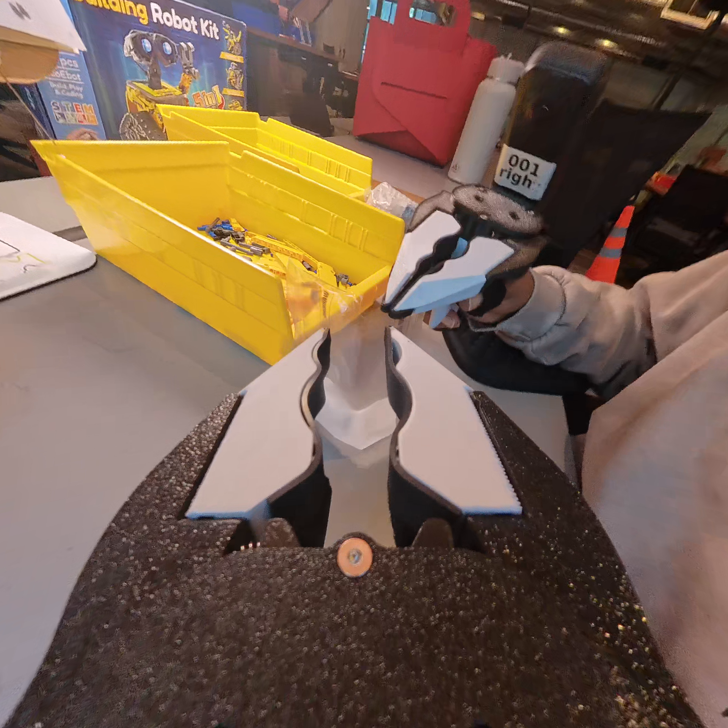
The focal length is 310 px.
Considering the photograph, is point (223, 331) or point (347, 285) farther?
point (347, 285)

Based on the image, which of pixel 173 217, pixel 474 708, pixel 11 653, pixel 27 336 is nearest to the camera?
pixel 474 708

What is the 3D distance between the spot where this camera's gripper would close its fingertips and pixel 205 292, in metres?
0.185

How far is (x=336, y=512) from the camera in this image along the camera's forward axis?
0.206 meters

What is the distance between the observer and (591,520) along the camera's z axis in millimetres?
62

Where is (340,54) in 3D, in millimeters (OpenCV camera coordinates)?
(-75, -996, 983)

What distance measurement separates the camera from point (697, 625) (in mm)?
156

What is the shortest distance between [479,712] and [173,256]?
310mm

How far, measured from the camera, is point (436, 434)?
8.1 cm

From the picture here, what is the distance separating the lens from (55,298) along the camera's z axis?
0.922 ft

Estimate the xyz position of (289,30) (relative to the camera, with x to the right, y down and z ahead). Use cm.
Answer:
(-21.5, -95.5, 87.5)

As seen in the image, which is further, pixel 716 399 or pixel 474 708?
pixel 716 399

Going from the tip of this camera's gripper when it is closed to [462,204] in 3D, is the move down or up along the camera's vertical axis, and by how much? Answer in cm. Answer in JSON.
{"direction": "up", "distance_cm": 10.3}

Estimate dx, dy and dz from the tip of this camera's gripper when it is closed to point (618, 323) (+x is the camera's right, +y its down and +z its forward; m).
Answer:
(0.268, -0.028, 0.169)

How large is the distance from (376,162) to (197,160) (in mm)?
531

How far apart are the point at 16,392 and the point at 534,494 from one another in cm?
31.3

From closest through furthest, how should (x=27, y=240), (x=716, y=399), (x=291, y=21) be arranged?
(x=716, y=399) < (x=27, y=240) < (x=291, y=21)

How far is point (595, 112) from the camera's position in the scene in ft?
3.274

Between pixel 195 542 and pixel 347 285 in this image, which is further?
pixel 347 285

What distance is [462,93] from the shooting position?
784 mm

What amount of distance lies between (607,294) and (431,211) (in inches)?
9.76

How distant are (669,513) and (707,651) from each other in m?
0.067

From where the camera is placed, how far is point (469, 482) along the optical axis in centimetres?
6.9

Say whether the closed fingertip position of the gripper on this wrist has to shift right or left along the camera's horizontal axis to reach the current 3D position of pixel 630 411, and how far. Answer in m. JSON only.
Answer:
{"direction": "right", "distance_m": 0.232}

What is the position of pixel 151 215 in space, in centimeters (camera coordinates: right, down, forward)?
(-16.4, -11.4, 23.5)

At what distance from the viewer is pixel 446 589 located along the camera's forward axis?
4.8 cm

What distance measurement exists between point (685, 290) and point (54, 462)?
53.1 cm
